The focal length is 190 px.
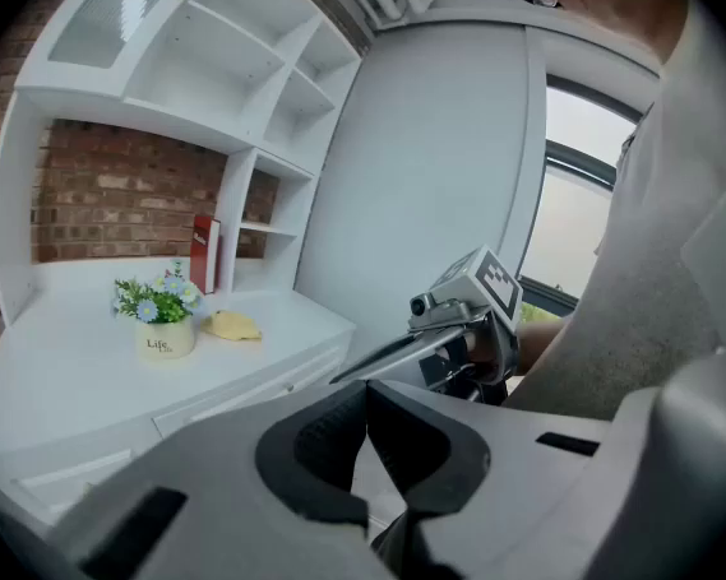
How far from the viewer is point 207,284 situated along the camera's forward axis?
21.62 inches

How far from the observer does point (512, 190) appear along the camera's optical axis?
0.640m

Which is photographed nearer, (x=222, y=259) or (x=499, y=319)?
(x=499, y=319)

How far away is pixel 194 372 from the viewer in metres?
0.281

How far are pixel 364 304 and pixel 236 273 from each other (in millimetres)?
632

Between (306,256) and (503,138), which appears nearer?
(503,138)

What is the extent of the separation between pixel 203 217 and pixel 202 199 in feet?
0.712

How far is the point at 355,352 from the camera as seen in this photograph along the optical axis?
1.047m

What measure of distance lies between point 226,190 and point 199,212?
0.197 meters

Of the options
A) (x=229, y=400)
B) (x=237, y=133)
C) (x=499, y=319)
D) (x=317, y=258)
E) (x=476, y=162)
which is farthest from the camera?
(x=317, y=258)

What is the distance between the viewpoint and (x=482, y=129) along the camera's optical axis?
63.7 cm

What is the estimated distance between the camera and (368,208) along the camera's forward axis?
91.8 centimetres

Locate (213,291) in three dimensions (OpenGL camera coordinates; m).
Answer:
(-0.521, -0.006, -0.577)

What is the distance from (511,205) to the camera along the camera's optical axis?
2.144ft

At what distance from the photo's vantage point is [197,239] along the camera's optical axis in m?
0.548

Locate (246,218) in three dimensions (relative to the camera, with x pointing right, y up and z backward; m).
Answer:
(-0.582, 0.356, -0.848)

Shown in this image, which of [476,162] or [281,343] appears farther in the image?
[476,162]

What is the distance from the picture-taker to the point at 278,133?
70.0 centimetres

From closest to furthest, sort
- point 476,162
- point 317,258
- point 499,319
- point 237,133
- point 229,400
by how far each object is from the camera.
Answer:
point 499,319 → point 229,400 → point 237,133 → point 476,162 → point 317,258

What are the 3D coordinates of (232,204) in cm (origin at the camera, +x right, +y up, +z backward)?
(-44.0, 28.8, -54.8)

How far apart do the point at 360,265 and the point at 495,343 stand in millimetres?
877

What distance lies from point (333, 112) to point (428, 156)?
18.41 inches

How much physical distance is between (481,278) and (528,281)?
1.129 m
